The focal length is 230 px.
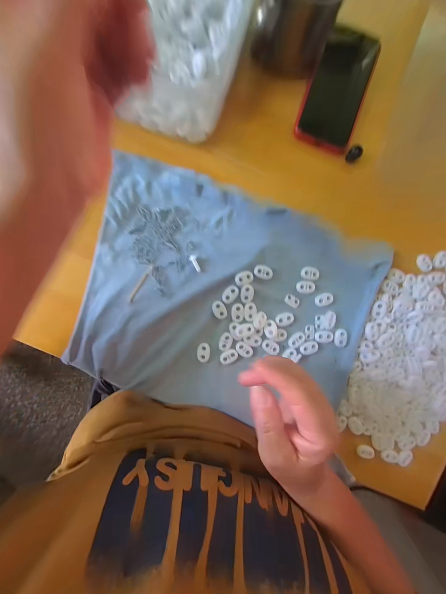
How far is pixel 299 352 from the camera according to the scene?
0.910ft

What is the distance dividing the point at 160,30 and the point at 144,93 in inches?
2.10

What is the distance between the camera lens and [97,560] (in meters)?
0.136

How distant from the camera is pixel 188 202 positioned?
26.3 cm

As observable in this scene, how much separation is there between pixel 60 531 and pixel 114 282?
20.5 centimetres

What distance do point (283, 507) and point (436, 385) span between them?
24.8 centimetres

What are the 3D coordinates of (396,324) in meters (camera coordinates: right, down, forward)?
(0.215, 0.033, 0.279)

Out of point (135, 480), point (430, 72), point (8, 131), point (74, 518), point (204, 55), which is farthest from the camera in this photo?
point (430, 72)

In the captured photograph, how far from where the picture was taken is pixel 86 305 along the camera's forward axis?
0.849 ft

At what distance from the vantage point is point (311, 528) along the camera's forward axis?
0.197 m

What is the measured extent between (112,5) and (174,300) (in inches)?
8.49

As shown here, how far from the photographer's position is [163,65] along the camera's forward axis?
0.740 ft

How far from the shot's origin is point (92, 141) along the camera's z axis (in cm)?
13.3

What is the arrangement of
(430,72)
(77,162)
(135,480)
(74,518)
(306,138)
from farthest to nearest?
(430,72) → (306,138) → (135,480) → (74,518) → (77,162)

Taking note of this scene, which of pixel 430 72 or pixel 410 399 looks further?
pixel 430 72

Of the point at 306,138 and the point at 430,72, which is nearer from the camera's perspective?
the point at 306,138

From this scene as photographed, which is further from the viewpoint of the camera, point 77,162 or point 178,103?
point 178,103

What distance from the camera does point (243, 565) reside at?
16.0 centimetres

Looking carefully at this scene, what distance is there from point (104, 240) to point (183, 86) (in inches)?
7.17

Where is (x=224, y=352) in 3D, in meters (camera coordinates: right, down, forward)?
(0.002, 0.066, 0.271)

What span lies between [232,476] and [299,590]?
7.7 cm

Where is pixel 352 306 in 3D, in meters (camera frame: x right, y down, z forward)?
(0.160, 0.011, 0.279)

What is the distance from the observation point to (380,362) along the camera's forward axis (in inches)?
10.94
